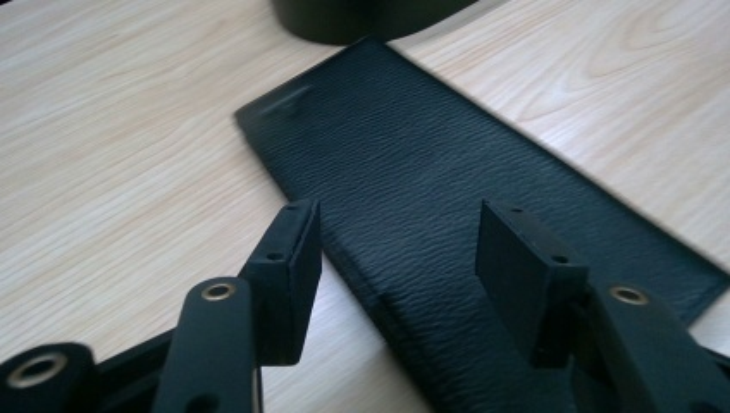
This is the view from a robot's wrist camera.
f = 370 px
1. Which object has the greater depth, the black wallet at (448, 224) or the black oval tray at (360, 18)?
black oval tray
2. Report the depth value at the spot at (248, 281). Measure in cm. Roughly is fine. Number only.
7
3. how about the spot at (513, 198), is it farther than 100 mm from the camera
Yes.
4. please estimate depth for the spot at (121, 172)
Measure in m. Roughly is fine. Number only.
0.20
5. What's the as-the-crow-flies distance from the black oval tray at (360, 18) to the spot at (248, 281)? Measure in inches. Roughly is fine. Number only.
8
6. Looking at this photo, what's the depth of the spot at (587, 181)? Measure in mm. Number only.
142
